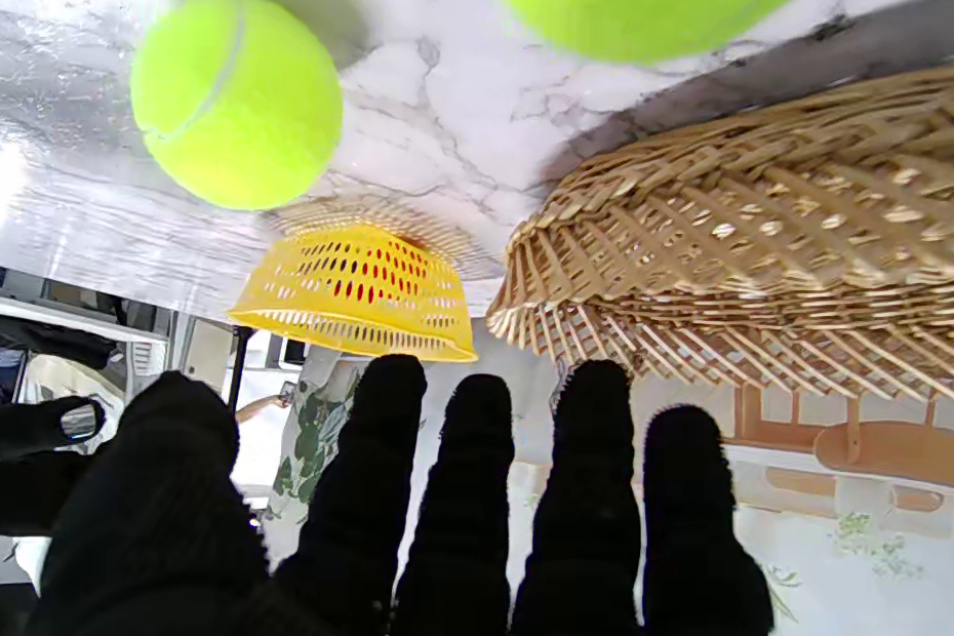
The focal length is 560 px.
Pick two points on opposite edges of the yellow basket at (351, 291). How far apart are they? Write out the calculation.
Real size: about 15.0 cm
Edges: (260, 264), (468, 316)
Size in pixels = sqrt((468 - 260)^2 + (316 - 264)^2) = 214 px
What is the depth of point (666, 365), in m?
0.369
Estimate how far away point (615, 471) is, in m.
0.116
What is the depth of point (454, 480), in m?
0.130
